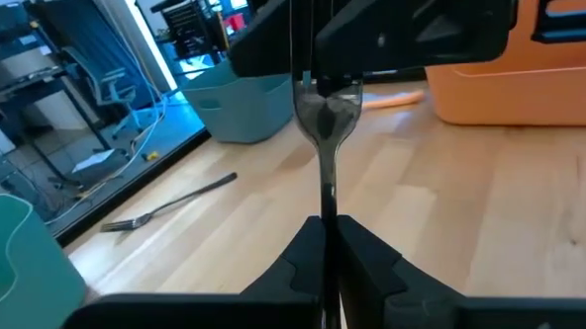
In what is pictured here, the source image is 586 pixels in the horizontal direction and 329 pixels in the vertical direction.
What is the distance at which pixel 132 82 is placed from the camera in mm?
4464

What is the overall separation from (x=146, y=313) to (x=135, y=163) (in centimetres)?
355.1

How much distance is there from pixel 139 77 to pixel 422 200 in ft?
16.262

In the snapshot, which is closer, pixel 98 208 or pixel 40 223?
pixel 40 223

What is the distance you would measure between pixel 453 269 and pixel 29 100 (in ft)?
11.795

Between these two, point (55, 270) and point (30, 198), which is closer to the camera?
point (55, 270)

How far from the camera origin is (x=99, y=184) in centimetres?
304.4

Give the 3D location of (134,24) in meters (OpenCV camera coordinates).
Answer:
(-2.195, -1.942, 4.487)

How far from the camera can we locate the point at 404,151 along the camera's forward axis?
0.419 meters

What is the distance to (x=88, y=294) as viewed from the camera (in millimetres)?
371

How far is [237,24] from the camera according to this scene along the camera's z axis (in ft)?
9.469

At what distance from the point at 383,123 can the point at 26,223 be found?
45.4 cm

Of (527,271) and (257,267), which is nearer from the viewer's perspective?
(527,271)

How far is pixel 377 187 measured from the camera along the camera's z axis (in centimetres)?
37.6

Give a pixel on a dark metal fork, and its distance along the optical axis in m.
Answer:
[325,140], 0.103 m

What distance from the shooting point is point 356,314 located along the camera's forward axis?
0.076 meters

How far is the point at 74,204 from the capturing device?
2822 mm

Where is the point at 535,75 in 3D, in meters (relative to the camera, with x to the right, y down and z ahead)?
(0.256, -0.094, 0.334)
